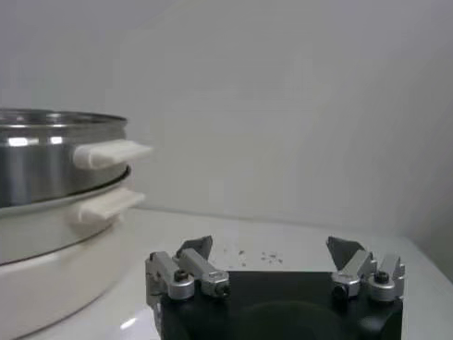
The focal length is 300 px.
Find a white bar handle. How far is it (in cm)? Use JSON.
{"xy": [96, 156], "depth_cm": 30.1}
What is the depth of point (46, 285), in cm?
31.0
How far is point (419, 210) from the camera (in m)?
0.618
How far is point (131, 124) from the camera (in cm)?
66.1
